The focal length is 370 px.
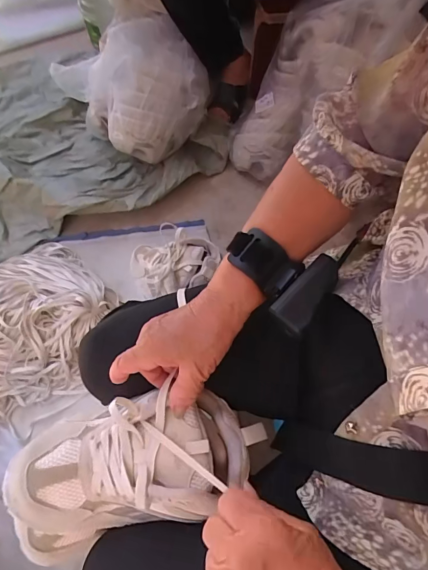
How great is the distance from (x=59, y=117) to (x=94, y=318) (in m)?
0.71

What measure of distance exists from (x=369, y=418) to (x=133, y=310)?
0.28 meters

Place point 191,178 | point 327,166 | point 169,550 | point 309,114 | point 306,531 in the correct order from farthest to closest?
1. point 191,178
2. point 309,114
3. point 169,550
4. point 327,166
5. point 306,531

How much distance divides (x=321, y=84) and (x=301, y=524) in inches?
33.22

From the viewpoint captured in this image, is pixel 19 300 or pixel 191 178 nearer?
pixel 19 300

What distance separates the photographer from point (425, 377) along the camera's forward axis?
7.23 inches

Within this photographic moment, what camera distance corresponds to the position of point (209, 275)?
593 mm

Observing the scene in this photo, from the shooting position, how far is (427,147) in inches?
8.11

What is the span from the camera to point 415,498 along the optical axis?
9.08 inches

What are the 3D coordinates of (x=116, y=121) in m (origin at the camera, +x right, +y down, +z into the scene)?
(-0.234, -0.395, 0.883)

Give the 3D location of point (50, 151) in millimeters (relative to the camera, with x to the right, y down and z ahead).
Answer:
(-462, -379, 1038)

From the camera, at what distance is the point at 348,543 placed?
0.907ft

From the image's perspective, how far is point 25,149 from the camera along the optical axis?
102.9cm

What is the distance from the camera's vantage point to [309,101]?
83.6 cm

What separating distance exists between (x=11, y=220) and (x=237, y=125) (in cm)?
66.3

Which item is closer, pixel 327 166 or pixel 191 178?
pixel 327 166

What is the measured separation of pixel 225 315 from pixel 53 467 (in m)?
0.21

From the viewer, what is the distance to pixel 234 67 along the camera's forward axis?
39.91 inches

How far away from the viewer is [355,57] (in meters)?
0.79

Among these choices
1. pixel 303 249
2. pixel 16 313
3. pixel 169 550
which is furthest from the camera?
pixel 16 313

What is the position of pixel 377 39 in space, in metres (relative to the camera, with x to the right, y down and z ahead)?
(0.353, -0.530, 0.786)

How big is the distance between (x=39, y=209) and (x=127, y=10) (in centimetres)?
55.1

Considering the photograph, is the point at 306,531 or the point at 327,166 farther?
the point at 327,166
